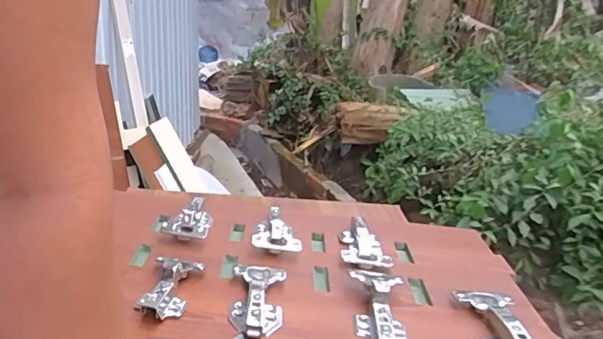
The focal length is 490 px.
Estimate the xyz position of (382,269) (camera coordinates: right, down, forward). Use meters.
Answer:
(0.087, 0.117, 0.625)

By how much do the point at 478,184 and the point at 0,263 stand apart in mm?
1799

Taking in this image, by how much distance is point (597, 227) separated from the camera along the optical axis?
1.757m

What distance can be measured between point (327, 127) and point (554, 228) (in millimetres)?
1350

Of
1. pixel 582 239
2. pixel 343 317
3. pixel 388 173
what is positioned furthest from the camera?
pixel 388 173

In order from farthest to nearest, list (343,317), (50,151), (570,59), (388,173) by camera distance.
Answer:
(570,59)
(388,173)
(343,317)
(50,151)

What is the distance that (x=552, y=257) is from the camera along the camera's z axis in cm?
181.9

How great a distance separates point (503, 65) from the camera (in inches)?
104.49

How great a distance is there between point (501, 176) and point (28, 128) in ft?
5.857

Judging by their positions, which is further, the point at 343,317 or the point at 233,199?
the point at 233,199

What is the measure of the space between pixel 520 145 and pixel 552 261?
1.291ft

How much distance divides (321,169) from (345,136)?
10.83 inches

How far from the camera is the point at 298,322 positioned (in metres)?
0.545

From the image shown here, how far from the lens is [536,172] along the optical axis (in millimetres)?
1526

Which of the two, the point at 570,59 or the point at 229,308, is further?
the point at 570,59

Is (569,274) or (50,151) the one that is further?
(569,274)

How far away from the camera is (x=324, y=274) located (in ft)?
2.061

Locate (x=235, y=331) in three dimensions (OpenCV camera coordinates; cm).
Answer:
(-6.9, 16.0, 49.7)

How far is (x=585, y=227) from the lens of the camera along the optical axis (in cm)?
178.7

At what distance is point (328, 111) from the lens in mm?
2886

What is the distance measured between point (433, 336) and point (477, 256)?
8.51 inches

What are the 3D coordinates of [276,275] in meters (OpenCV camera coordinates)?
(-0.033, 0.119, 0.574)

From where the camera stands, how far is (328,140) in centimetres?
284.0
